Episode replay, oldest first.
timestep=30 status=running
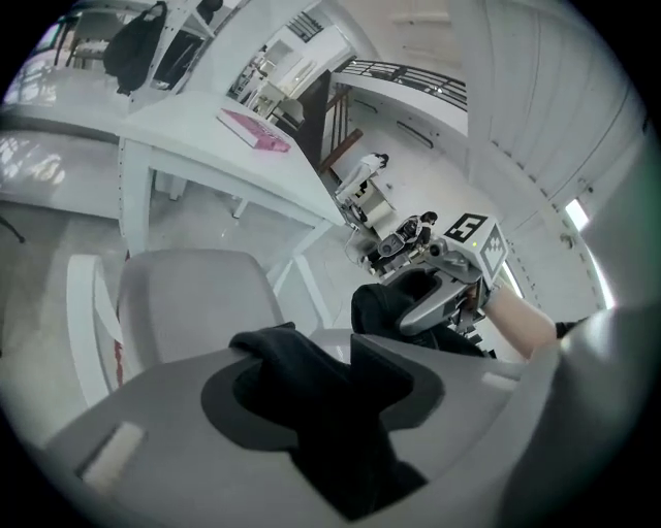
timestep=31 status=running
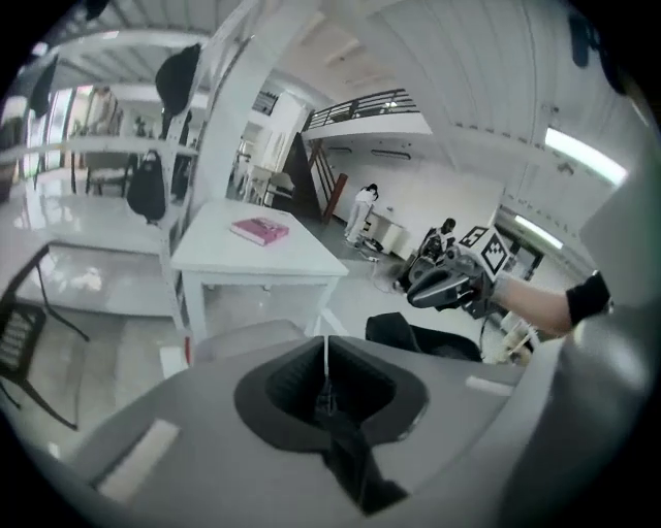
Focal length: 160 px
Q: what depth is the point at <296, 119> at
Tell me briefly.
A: From where the picture was taken, the point at <296, 119> is about 2.26m away.
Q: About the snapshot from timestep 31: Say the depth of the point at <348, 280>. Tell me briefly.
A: The point at <348, 280> has a depth from the camera of 2.37m.
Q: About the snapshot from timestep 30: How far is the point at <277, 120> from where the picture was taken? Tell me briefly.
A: The point at <277, 120> lies at roughly 2.01m from the camera.
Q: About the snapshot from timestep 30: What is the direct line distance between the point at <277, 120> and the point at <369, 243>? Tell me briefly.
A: Measured point to point, the point at <277, 120> and the point at <369, 243> are 2.79m apart.
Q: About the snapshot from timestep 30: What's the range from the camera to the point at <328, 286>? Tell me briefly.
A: The point at <328, 286> sits 1.71m from the camera.
